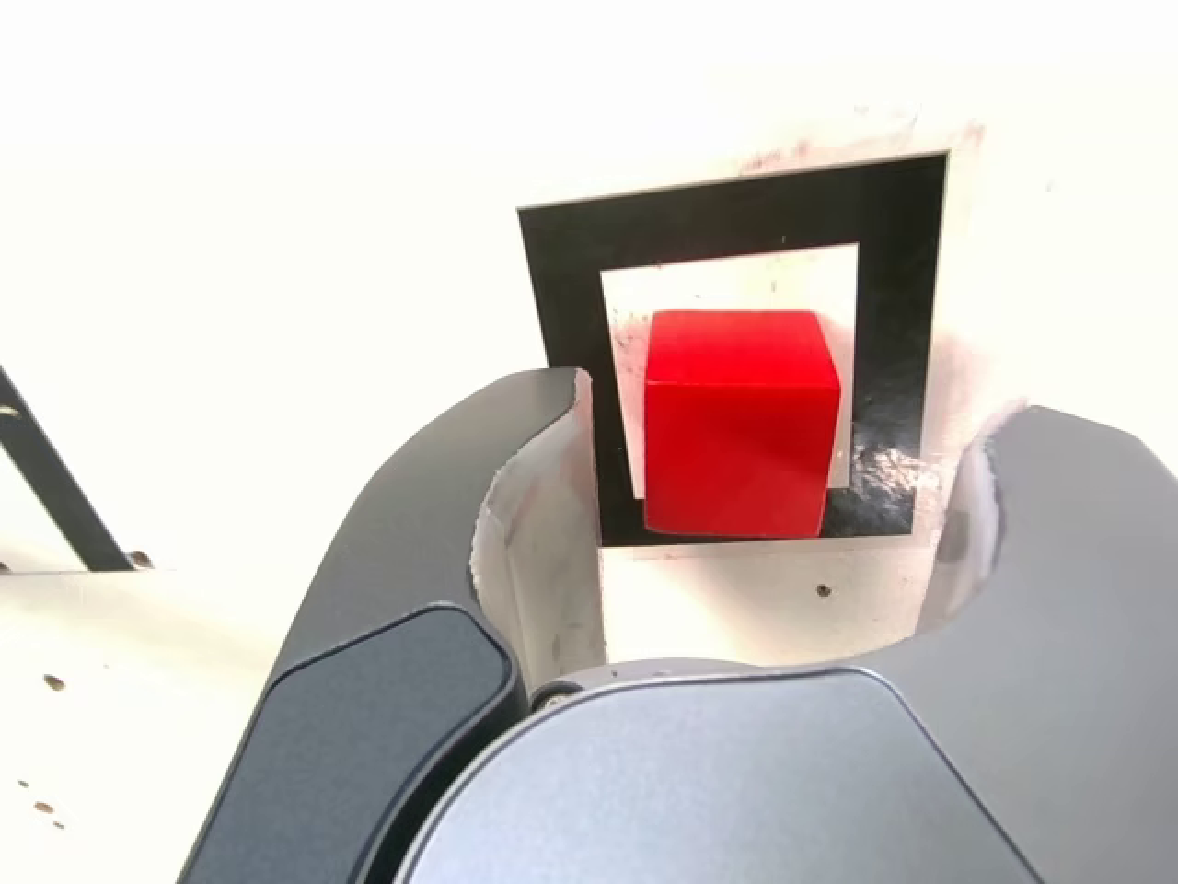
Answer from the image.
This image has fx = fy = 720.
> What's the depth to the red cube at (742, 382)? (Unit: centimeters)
14.5
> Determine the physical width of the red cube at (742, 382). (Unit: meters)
0.039
